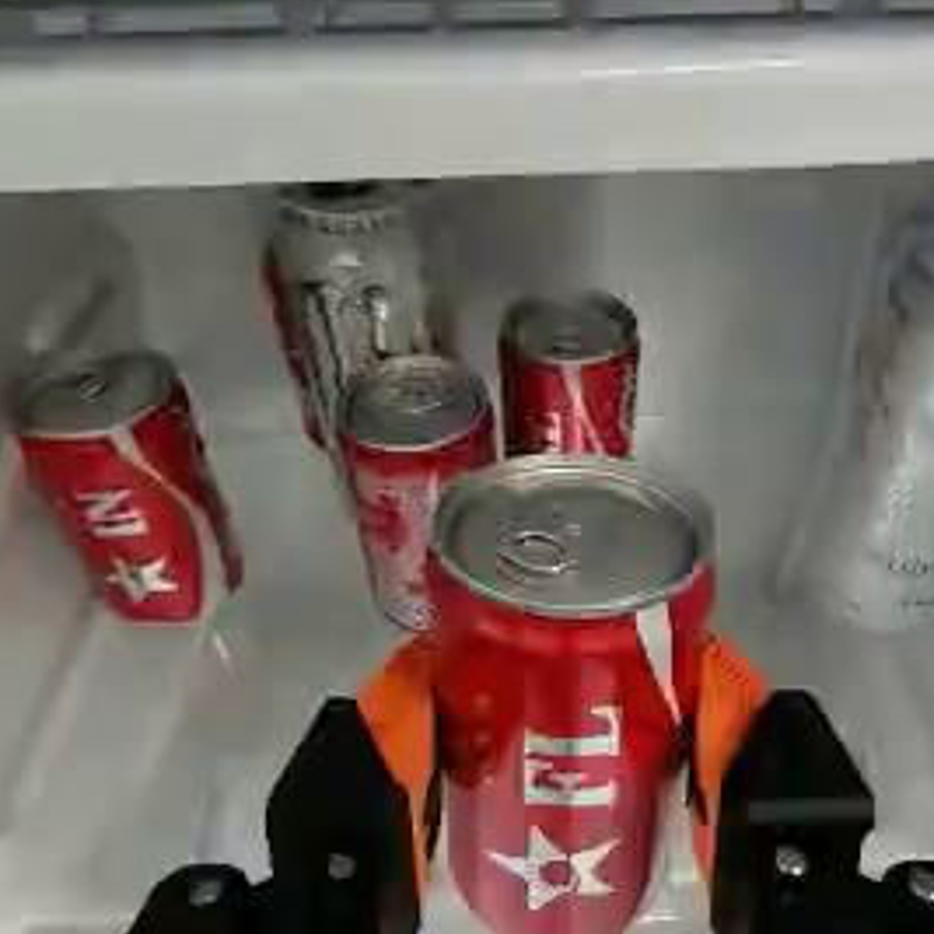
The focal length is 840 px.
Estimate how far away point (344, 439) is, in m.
0.292
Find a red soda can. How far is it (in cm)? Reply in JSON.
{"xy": [568, 348], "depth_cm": 32.8}
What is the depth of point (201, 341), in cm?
39.3
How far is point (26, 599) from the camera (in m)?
0.303
